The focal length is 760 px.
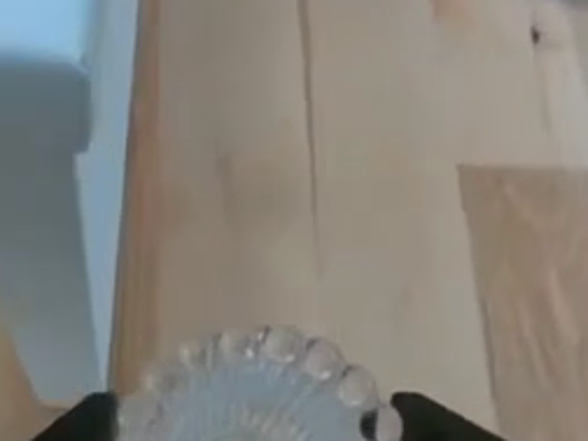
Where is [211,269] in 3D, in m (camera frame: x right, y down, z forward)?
(-0.023, 0.013, 0.202)

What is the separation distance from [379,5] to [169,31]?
0.236ft

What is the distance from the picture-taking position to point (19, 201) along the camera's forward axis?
3.44 inches

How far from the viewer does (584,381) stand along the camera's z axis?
0.20m

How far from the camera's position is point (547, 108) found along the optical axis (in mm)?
255

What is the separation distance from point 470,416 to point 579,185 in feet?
0.28

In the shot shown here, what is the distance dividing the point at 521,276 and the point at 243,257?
0.08 m

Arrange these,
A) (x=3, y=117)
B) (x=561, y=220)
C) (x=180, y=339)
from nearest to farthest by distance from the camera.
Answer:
(x=3, y=117)
(x=180, y=339)
(x=561, y=220)

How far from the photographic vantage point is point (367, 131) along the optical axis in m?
0.24

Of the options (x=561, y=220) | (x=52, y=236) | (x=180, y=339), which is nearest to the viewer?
(x=52, y=236)

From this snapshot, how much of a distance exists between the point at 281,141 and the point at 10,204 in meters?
0.15

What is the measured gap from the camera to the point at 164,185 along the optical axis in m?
0.21

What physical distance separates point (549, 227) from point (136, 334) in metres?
0.12

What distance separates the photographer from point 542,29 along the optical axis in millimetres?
274

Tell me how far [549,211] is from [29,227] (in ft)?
0.58

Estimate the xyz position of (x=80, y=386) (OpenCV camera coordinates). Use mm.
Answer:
(-49, 38, 165)

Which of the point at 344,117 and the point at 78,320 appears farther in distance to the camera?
the point at 344,117

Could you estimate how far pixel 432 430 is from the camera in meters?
0.09

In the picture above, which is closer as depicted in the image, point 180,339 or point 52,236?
point 52,236

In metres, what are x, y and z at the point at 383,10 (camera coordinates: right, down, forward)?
(0.028, -0.069, 0.267)

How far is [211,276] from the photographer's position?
20.1 cm

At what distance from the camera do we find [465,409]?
0.19 metres
